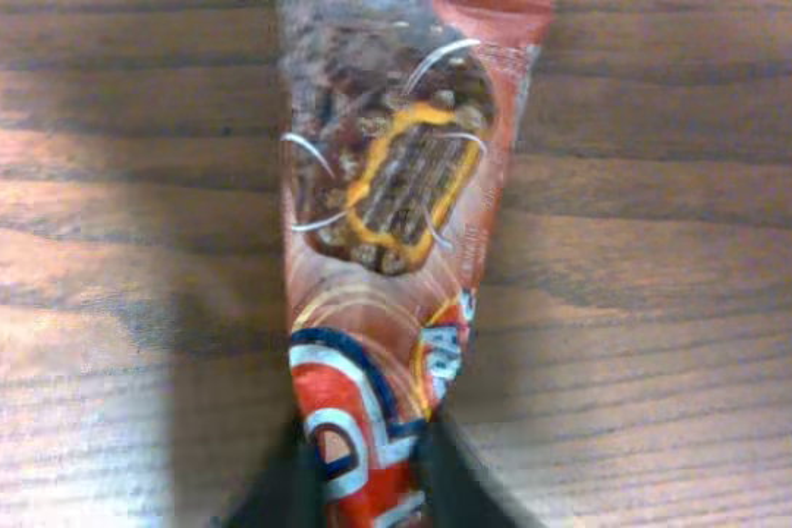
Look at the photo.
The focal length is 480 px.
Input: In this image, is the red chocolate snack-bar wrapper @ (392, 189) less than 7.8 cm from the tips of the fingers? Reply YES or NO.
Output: YES
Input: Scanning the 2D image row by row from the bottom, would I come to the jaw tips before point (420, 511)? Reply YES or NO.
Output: NO
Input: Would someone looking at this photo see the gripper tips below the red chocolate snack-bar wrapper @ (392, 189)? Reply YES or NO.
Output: YES
